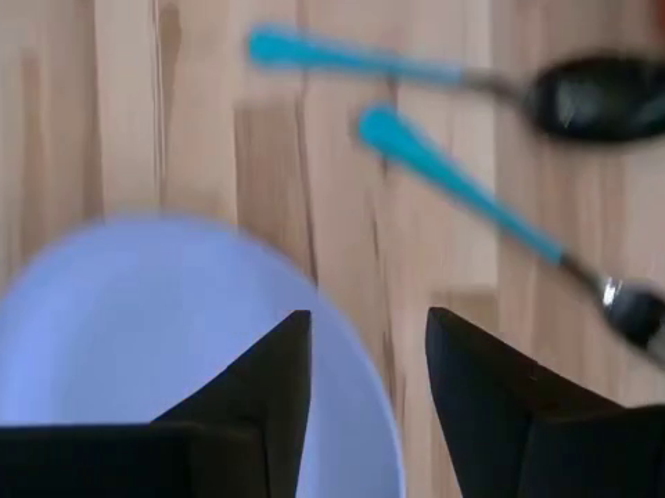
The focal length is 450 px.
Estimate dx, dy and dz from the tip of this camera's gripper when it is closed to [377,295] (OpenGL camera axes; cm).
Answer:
(1.4, -0.4, -11.5)

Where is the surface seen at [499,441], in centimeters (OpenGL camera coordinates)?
(2.5, -2.9, -6.8)

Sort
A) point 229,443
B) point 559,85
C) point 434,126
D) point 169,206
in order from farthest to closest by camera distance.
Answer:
point 169,206 > point 434,126 > point 559,85 > point 229,443

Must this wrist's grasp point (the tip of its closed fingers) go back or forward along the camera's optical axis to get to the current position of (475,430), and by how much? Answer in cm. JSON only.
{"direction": "back", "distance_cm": 3.4}

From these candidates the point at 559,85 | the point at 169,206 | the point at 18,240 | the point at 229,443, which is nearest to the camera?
the point at 229,443

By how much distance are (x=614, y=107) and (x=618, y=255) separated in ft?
0.206

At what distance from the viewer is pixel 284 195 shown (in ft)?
0.770

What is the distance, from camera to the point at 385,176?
0.221 metres

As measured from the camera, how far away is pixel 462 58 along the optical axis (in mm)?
211

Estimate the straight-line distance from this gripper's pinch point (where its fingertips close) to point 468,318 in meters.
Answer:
0.120

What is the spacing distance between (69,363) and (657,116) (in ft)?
1.042

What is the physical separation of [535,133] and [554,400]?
17.1 centimetres

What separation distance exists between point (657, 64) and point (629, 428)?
0.188m

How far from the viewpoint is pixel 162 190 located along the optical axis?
25.3 centimetres

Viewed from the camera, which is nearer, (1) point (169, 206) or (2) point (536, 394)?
(2) point (536, 394)

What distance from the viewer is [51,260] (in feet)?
0.777

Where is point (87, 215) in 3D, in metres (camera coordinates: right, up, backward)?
(-0.147, 0.021, -0.266)

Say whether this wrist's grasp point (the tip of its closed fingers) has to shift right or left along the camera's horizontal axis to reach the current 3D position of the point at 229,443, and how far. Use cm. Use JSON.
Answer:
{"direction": "left", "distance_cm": 1.8}

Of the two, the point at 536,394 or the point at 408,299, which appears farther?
the point at 408,299

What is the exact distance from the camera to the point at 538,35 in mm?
202

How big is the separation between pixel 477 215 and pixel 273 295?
0.346 ft

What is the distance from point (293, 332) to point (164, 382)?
197mm

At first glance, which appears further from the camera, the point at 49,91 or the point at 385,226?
the point at 49,91

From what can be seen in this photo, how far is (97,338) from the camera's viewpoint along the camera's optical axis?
0.846 feet

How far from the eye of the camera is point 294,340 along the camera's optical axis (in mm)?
85

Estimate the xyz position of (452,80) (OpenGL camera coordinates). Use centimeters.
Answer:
(5.6, 7.9, -21.2)

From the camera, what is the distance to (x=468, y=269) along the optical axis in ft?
0.699
